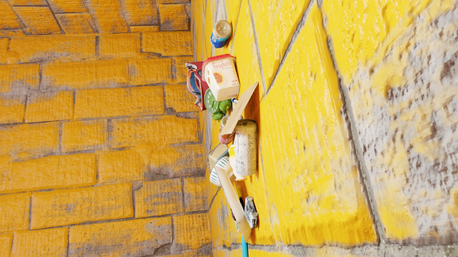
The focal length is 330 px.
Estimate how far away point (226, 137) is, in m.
1.185
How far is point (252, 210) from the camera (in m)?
0.952
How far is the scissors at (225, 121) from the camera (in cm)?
142.6
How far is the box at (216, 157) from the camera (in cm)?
128.3
